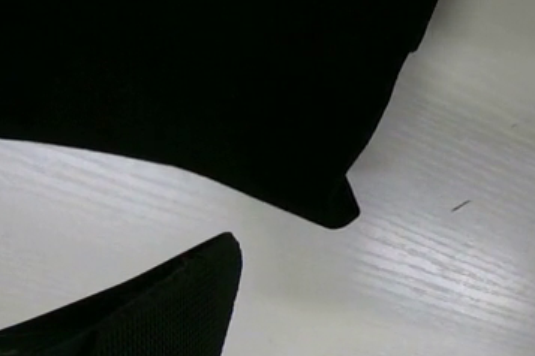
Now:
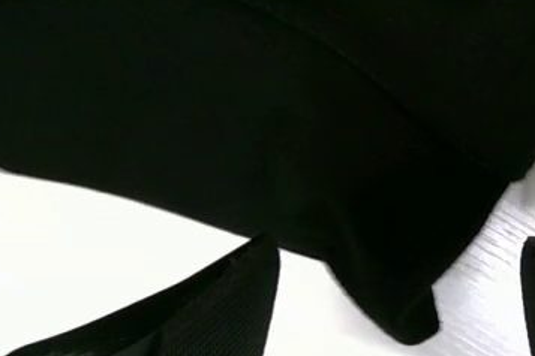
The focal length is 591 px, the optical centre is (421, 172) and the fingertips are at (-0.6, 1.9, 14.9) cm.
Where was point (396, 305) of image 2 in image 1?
[319, 201]
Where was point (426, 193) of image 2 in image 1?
[341, 90]
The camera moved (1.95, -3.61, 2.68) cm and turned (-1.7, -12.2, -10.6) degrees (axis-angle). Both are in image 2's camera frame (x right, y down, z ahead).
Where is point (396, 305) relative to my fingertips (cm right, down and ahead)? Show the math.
Match in image 1: (319, 201)
Lens distortion: small
Without the rotation = (319, 201) rotated by (1.7, 12.2, 10.6) degrees = (443, 176)
Shift in y = 176 - 305 = -129 px
Pixels from centre = 176 - 172 = 4 px
Depth = (focal length × move down - pixels from centre × move ahead) / shift = (591 × (-3.61) - 4 × 2.68) / (-129) = (-2133.51 - 10.72) / (-129) = -2144.23 / (-129) = 16.6 cm
Right of the camera = (x - centre x) × depth / focal length = (396 - 421) × 16.6 / 591 = -0.7 cm
Down from the camera = (y - centre y) × depth / focal length = (305 - 172) × 16.6 / 591 = 3.7 cm
From the fingertips = (right, down, depth) - fingertips = (-0.7, 3.7, 16.6) - (-0.6, 1.9, 14.9) = (-0.1, 1.8, 1.7) cm
Is that point where the fingertips would close? no
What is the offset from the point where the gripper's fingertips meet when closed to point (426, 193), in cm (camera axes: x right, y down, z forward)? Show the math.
Match in image 1: (341, 90)
Lens distortion: small
Without the rotation = (341, 90) rotated by (1.7, 12.2, 10.6) degrees = (485, 71)
Shift in y = 71 - 193 = -122 px
Pixels from centre = 71 - 172 = -101 px
Depth = (focal length × move down - pixels from centre × move ahead) / shift = (591 × (-3.61) - (-101) × 2.68) / (-122) = (-2133.51 - (-270.68)) / (-122) = -1862.83 / (-122) = 15.3 cm
Right of the camera = (x - centre x) × depth / focal length = (426 - 421) × 15.3 / 591 = 0.1 cm
Down from the camera = (y - centre y) × depth / focal length = (193 - 172) × 15.3 / 591 = 0.5 cm
From the fingertips = (right, down, depth) - fingertips = (0.1, 0.5, 15.3) - (-0.6, 1.9, 14.9) = (0.7, -1.4, 0.4) cm
Is that point where the fingertips would close? maybe
